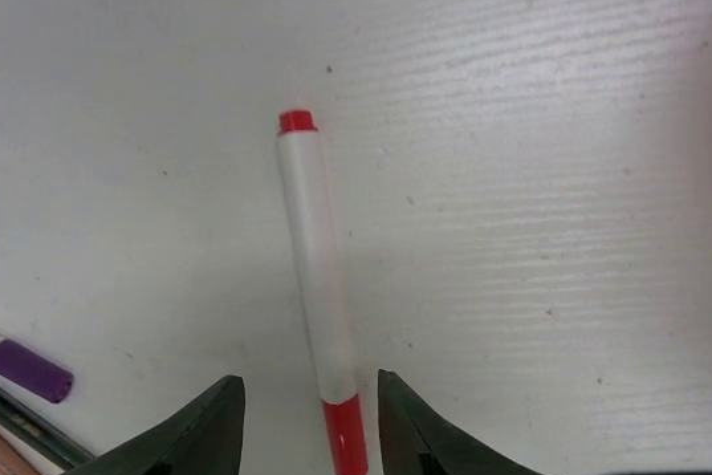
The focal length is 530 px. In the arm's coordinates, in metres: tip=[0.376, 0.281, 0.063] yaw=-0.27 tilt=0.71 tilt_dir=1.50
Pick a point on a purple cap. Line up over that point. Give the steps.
Purple cap: pixel (9, 358)
Going straight down, the gripper lands at: (329, 358)
Gap right in the picture ≈ -0.118 m
Gap up in the picture ≈ -0.001 m
Picture right, in the arm's axes = (cos(yaw), sin(yaw)) = (cos(-0.27), sin(-0.27)) = (0.964, -0.267)
Picture up, in the arm's axes = (-sin(yaw), cos(yaw)) = (0.267, 0.964)
Move = gap right × picture right + gap up × picture up = -0.118 × (0.964, -0.267) + (-0.001) × (0.267, 0.964) = (-0.114, 0.031) m
Target = tip + move = (0.376, 0.281) + (-0.114, 0.031) = (0.262, 0.312) m
Length of the move = √((-0.114)² + 0.031²) = 0.118 m
Lined up already (within 0.02 m)? 0.118 ≥ 0.02, so no
